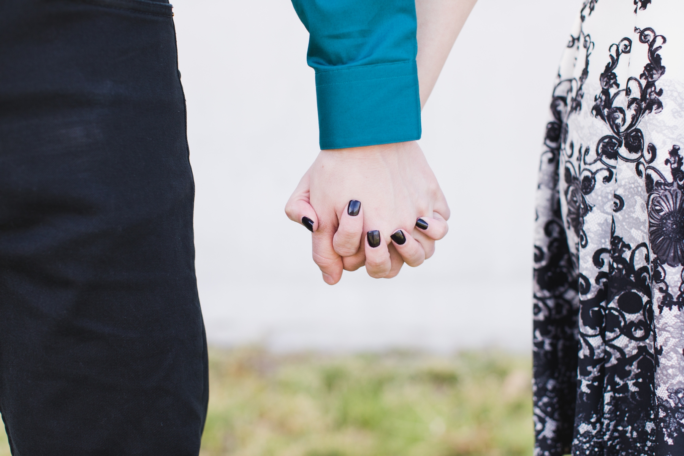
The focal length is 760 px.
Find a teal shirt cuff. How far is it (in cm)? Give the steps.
Position in the image: (368, 105)
Opposite edges: (319, 113), (418, 95)
Apparent size = √((418 − 319)² + (113 − 95)²) = 101 px
True size ≈ 9.5 cm
Distance from the camera = focal length × true size / apparent size = 760 × 9.5 / 101 = 71.5 cm
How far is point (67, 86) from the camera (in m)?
0.584
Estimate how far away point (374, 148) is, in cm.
72.1
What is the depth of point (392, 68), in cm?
70.4
